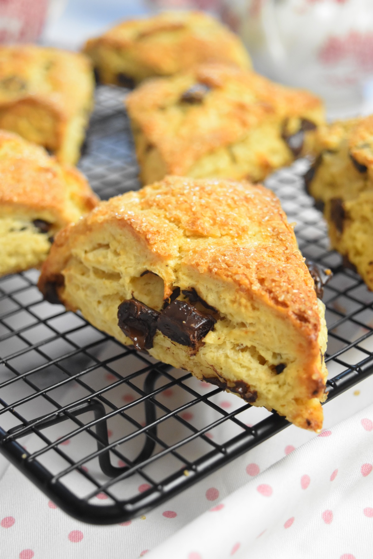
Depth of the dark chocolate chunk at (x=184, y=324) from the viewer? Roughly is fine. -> 280 millimeters
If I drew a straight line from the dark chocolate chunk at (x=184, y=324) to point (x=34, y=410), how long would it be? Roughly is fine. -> 64 millimeters
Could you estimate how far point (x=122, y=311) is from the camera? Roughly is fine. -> 297 millimeters
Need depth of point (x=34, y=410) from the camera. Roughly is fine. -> 302 millimeters
